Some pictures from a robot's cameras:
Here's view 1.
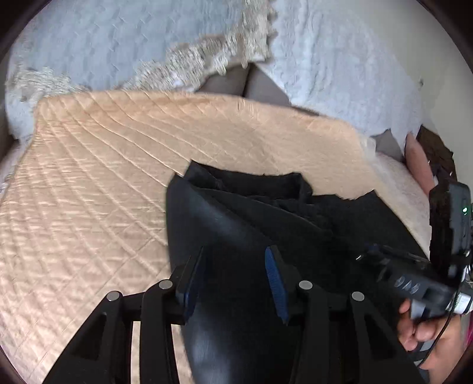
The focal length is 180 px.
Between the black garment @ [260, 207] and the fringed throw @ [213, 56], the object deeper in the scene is the fringed throw.
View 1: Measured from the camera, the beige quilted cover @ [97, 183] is 18.5 centimeters away.
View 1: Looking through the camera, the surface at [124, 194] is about 18.7 centimeters away.
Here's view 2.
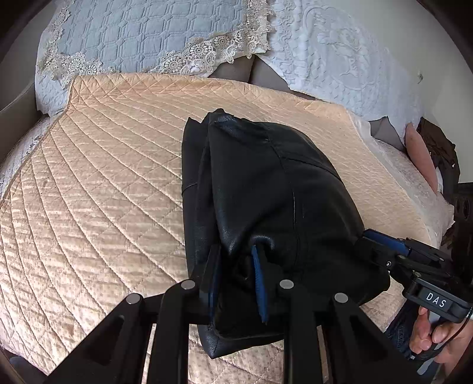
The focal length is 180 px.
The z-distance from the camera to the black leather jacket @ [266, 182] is 13.2 centimeters.
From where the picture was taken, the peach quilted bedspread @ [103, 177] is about 17.4 centimeters away.
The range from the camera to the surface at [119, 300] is 10.2 centimeters.
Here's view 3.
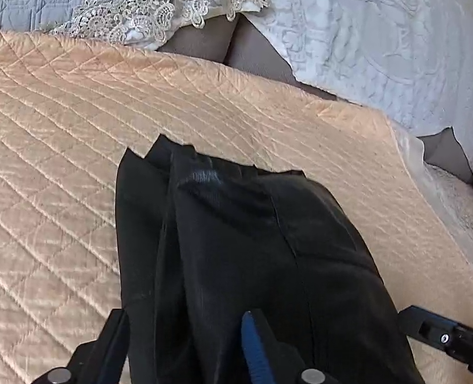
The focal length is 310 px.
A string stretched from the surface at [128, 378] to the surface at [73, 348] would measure 3.4 centimeters.
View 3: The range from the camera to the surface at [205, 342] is 11.6 centimeters.
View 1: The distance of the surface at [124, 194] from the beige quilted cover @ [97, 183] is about 4.7 centimeters.
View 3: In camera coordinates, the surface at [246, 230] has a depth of 15.6 centimeters.
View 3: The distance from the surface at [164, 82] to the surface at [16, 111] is 22.3 centimeters.
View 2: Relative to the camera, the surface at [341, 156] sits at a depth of 35.5 centimeters.
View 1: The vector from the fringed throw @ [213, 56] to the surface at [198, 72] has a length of 5.0 centimeters.
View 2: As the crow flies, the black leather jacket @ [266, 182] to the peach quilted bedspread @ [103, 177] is 18.4 centimeters.
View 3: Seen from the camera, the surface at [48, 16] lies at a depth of 32.8 centimeters.
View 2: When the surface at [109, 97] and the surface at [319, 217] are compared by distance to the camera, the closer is the surface at [319, 217].
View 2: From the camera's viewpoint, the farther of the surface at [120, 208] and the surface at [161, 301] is the surface at [120, 208].
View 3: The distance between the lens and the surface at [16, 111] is 26.8 centimeters.
